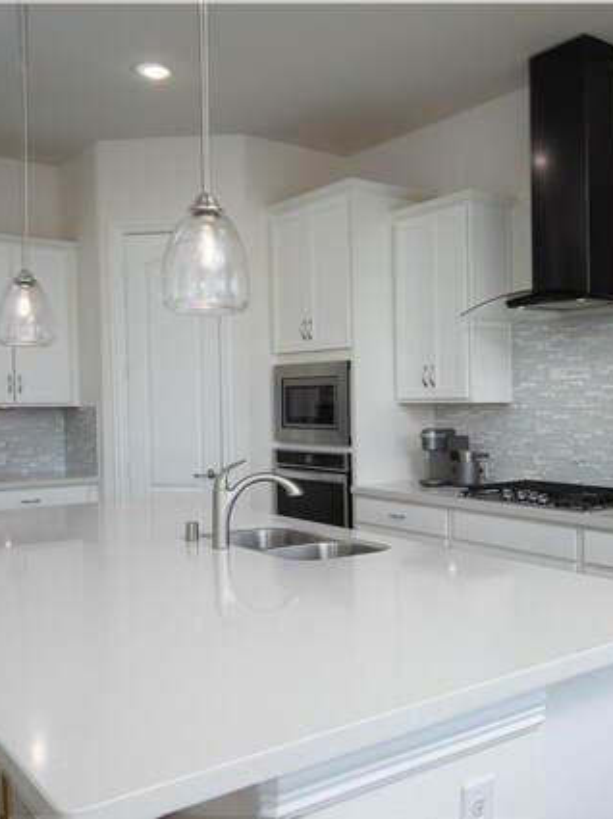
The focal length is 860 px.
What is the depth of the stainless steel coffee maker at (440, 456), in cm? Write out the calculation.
Edges: (437, 427), (437, 486)
Real size ≈ 30.3 cm
Apparent size = 486 − 427 = 59 px
Depth = focal length × real size ÷ apparent size = 860 × 30.3 ÷ 59 = 441.7 cm
